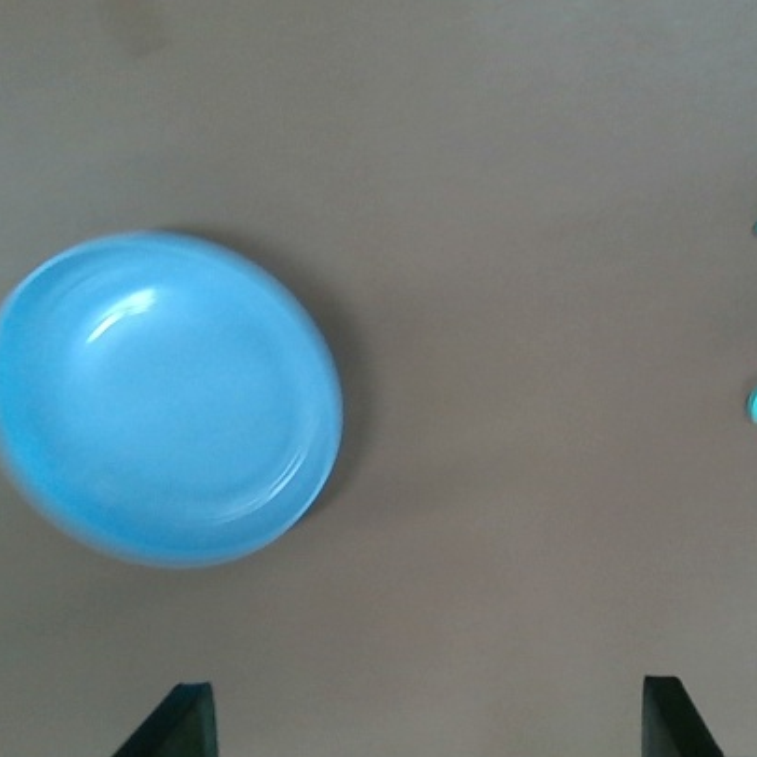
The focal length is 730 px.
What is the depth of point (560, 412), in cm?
45.0
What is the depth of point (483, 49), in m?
0.375
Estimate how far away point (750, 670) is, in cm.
53.2
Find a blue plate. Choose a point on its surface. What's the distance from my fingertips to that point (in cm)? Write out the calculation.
Where the fingertips would meet: at (433, 697), depth ≈ 16.4 cm
Blue plate: at (161, 388), depth ≈ 42.6 cm
Forward = object depth − fingertip depth = 42.6 − 16.4 = 26.2 cm
Right of the fingertips ≈ -17.8 cm
Down from the fingertips ≈ -8.3 cm
Straight-line distance = √(forward² + right² + down²) = √(26.2² + (-17.8)² + (-8.3)²) = 32.7 cm
